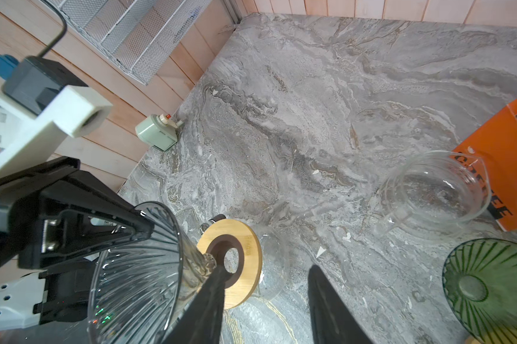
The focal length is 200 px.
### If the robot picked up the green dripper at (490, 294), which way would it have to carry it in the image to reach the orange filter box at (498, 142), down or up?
up

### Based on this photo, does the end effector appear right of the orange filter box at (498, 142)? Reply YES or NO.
NO

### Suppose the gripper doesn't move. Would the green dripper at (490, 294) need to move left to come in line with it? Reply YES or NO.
YES

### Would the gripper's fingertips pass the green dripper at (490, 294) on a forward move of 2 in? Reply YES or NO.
NO

